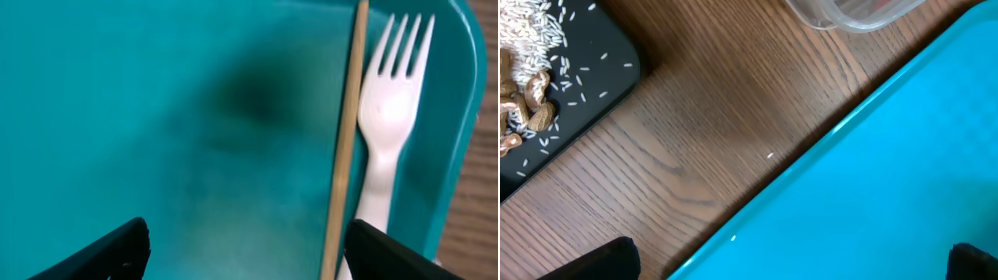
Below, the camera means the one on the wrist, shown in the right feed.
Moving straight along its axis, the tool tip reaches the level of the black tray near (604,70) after 16.0 cm.
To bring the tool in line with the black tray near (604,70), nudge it left.
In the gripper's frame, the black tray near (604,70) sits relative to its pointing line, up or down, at 1.5 cm up.
